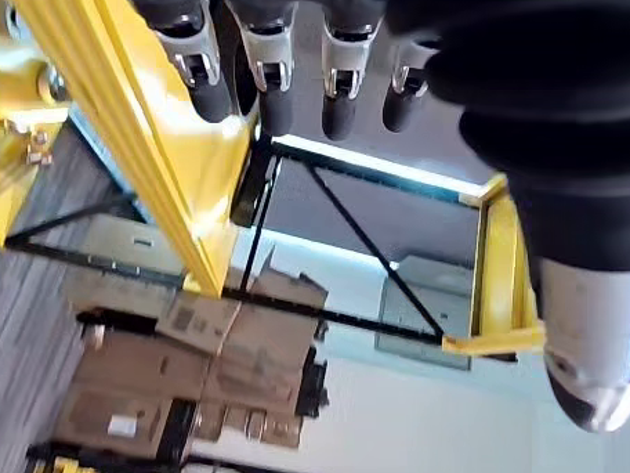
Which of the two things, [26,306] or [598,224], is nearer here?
[598,224]

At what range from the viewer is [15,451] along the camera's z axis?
1568mm

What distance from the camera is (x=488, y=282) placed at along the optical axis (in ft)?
3.507

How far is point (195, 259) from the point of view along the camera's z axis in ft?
2.147

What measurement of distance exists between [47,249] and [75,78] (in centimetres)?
82.9

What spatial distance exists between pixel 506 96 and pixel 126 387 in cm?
205.4

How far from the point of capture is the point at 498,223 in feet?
3.600

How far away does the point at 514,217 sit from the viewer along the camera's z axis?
1.029 meters

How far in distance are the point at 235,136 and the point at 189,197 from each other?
0.709 ft

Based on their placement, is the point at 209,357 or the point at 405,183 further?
the point at 209,357

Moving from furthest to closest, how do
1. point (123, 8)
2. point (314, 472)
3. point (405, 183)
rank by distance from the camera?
point (314, 472) → point (405, 183) → point (123, 8)

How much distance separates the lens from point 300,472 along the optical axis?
2125mm

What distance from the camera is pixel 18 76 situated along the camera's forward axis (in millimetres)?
858

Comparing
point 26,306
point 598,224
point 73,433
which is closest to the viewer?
point 598,224

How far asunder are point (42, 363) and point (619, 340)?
1.897 meters

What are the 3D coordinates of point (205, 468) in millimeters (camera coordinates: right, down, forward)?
(-519, 1091, 2015)

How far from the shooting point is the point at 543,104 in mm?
71

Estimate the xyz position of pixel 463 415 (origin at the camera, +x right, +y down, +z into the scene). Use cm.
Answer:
(82.3, 99.7, 237.2)

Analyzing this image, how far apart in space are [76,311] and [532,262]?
1974 mm

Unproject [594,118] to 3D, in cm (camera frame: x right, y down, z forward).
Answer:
(4.5, -1.9, 7.0)

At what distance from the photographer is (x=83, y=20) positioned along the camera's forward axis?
0.709 ft

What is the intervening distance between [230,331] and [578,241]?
158.9 centimetres

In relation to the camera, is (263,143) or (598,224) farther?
(263,143)
